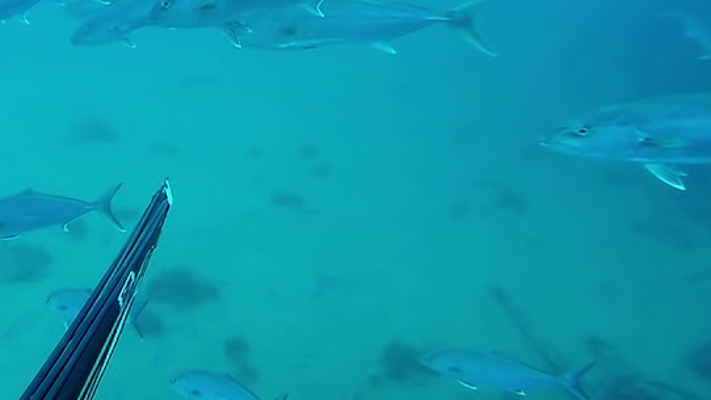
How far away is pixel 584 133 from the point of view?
4.44 m

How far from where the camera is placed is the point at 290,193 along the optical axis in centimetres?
935

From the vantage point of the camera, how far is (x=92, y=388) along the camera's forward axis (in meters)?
1.38

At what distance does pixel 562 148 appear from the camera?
4572mm

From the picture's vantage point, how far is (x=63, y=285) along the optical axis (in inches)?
297

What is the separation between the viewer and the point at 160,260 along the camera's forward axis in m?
7.89

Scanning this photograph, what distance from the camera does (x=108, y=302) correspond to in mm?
1557

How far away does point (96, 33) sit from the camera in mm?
6358
